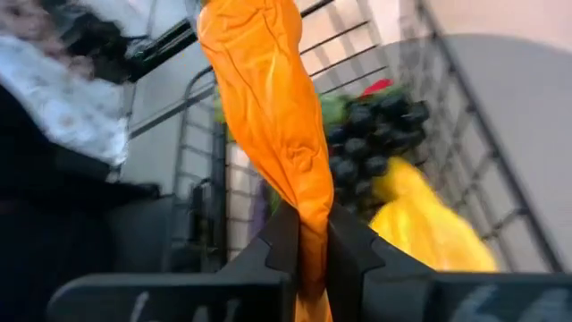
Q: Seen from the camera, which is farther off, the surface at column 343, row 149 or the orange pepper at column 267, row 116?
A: the surface at column 343, row 149
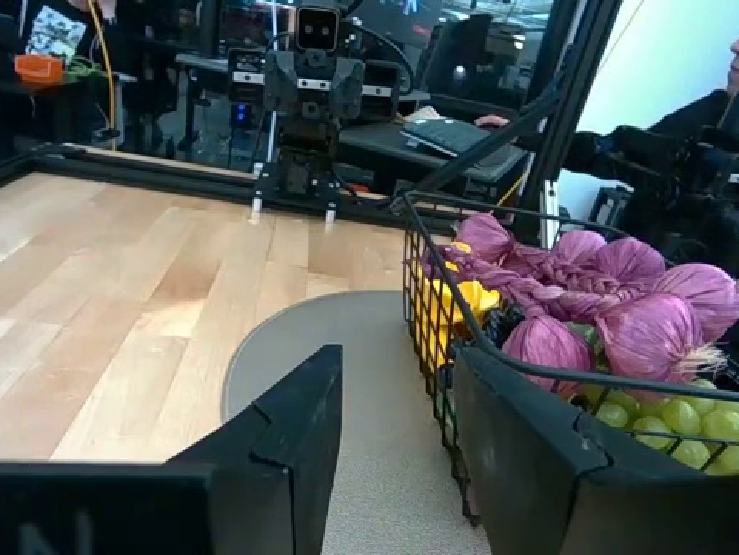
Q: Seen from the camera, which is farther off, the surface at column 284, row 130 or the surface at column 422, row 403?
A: the surface at column 284, row 130
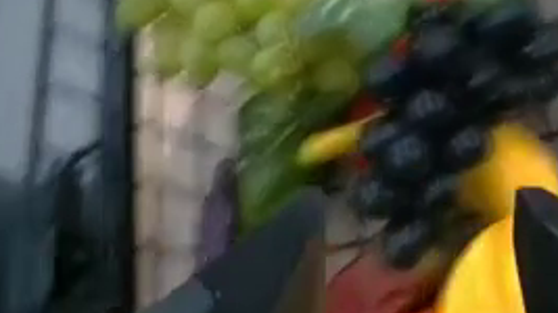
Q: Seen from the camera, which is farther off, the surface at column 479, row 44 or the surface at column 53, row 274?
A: the surface at column 53, row 274
